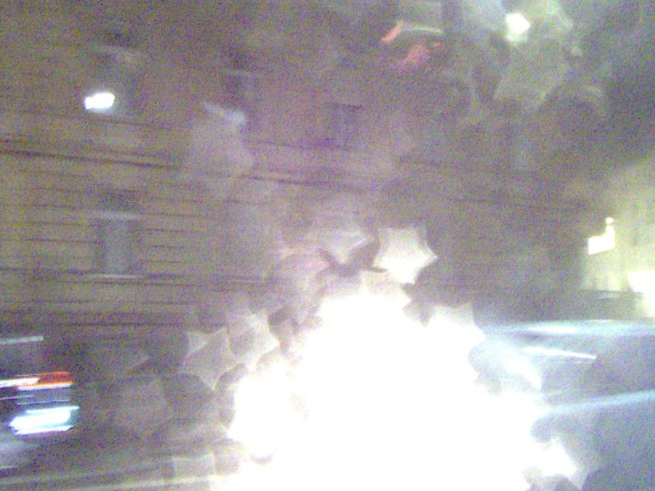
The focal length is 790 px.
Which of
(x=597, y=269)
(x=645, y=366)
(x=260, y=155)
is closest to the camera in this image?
(x=645, y=366)

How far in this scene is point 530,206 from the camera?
985 inches

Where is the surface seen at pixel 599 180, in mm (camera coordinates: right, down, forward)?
(9048, -2055, 26209)

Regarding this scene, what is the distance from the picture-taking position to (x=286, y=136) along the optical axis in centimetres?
2107

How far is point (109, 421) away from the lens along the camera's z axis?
914cm

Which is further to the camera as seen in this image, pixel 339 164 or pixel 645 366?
pixel 339 164

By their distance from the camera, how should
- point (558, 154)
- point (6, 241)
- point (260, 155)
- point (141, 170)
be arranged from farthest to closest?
point (558, 154), point (260, 155), point (141, 170), point (6, 241)

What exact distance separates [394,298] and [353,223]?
2.39 metres

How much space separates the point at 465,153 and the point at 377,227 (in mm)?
3816

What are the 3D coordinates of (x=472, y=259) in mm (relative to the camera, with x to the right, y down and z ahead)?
(4388, 403, 23743)

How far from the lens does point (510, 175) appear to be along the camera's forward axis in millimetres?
24777

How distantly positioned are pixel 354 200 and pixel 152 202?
587 centimetres

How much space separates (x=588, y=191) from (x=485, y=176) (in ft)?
12.8

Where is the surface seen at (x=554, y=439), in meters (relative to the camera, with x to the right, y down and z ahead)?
(1.49, 1.22, 5.04)

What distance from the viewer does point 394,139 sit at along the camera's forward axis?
74.8 feet

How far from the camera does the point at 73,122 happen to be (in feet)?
60.3

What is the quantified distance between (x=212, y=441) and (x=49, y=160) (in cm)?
1138

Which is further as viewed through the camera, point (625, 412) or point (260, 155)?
point (260, 155)

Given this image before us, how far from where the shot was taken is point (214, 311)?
1976 centimetres

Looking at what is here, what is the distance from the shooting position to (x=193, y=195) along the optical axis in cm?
1954

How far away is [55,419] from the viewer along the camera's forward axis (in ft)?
26.4

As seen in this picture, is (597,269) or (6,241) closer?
(6,241)

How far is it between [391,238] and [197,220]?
19.0 feet
